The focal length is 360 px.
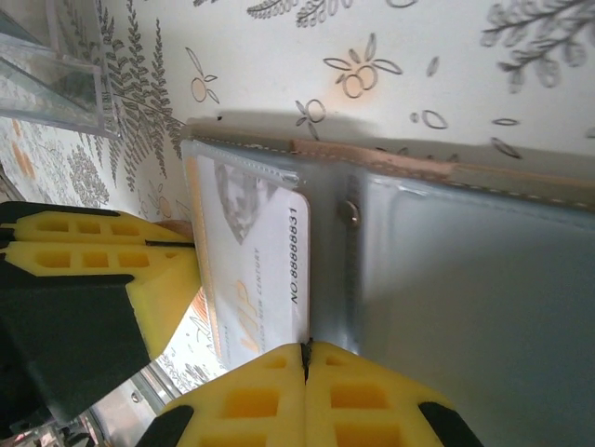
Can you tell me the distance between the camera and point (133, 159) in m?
0.178

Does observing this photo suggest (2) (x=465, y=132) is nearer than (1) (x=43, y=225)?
Yes

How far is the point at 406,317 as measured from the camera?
0.088 meters

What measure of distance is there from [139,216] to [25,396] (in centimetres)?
9.7

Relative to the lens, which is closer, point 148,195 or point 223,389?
point 223,389

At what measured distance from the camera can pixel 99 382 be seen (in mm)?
121

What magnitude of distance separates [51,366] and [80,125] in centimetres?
11.0

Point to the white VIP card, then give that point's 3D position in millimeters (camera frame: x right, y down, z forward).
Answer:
(256, 270), at (-13, 14, 104)

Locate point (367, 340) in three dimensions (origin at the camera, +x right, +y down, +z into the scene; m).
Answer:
(0.018, 0.032, 0.099)

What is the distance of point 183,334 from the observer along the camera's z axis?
20.7 centimetres

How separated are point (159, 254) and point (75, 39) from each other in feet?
0.394

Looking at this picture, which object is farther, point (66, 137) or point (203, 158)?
point (66, 137)

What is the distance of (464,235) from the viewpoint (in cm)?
7.2

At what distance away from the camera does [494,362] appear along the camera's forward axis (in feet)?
0.250

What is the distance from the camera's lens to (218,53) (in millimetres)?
109

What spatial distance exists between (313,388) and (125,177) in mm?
167

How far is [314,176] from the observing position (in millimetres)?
84

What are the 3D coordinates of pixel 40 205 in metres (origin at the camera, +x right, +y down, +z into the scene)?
(-0.099, -0.007, 0.137)
